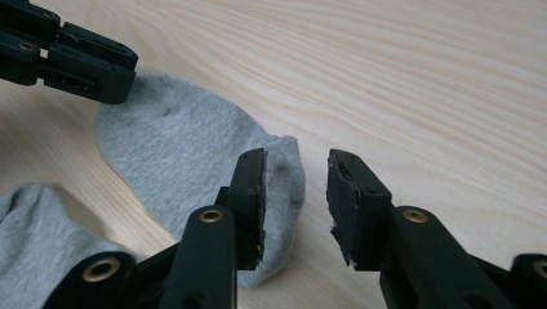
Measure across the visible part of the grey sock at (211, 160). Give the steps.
Real size ~ 7.7 cm
Edge pixels: (163, 222), (247, 115)
Size in the image = sqrt((247 - 163)**2 + (222 - 115)**2) = 136 px
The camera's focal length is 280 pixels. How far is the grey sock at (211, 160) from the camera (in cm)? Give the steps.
Depth = focal length * real size / size in the image = 280 * 7.7 / 136 = 15.9 cm
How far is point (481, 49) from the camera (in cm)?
18.8
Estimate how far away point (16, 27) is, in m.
0.153
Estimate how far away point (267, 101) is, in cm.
18.7
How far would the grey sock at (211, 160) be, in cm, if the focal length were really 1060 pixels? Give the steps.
Depth = focal length * real size / size in the image = 1060 * 7.7 / 136 = 60.0 cm
